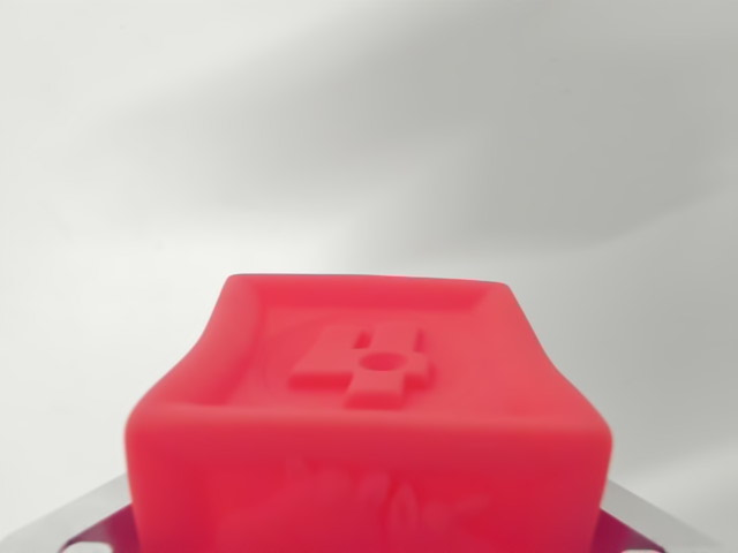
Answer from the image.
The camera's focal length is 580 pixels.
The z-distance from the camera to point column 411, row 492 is 7 cm.
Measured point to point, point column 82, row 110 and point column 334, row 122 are 9 cm apart.
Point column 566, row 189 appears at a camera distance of 21 cm.
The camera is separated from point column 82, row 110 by 20 cm.
